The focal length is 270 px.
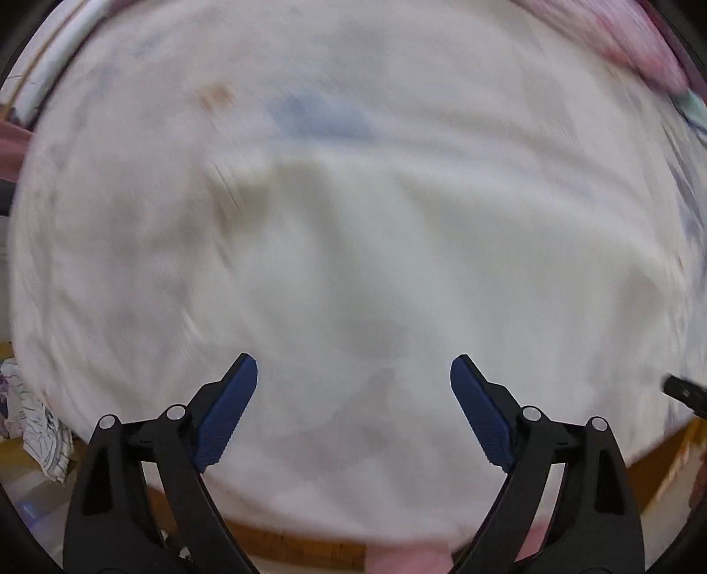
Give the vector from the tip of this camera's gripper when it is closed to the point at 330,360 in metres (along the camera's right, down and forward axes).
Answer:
(-0.017, 0.022, 0.066)

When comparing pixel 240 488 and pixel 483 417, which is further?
pixel 240 488

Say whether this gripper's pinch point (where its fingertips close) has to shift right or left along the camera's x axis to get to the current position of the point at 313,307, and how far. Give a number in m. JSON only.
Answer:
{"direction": "left", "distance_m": 0.029}

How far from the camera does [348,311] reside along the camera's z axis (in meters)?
0.201

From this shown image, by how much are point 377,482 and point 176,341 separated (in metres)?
0.223

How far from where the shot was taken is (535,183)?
0.194 meters

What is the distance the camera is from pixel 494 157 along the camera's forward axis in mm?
195

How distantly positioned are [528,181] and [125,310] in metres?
0.423

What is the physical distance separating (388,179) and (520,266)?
13.1 cm

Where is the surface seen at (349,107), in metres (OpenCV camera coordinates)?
(-0.004, -0.152, 0.197)

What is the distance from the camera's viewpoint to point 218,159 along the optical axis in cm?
20.8

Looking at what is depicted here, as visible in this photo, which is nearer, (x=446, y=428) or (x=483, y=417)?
(x=483, y=417)

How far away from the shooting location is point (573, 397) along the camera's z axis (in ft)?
0.622

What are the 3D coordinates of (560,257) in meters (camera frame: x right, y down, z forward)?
(0.190, -0.025, 0.194)

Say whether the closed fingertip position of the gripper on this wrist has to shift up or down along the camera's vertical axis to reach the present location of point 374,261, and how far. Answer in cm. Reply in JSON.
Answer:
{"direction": "up", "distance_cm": 5.1}

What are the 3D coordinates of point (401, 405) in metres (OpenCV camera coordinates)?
(0.036, 0.093, 0.190)

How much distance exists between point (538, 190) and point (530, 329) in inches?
4.95

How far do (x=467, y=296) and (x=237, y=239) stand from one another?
18.9 centimetres

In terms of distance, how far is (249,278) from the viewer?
19.8 centimetres

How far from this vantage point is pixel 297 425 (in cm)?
19.0

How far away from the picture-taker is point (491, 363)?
0.639ft

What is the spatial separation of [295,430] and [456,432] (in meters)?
0.130

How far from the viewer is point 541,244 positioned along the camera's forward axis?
19.5cm

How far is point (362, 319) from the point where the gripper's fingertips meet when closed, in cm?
7.1

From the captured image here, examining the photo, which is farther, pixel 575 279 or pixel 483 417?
pixel 575 279
